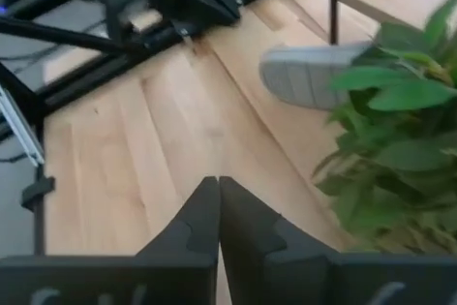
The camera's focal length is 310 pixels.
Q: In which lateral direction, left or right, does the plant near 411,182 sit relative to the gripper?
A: right
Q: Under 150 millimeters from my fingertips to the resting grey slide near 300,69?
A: no
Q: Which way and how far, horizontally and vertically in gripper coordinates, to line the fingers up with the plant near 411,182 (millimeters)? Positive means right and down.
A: [108, 28]
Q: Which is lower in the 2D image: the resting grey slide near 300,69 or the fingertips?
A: the fingertips
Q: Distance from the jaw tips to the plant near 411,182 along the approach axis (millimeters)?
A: 51
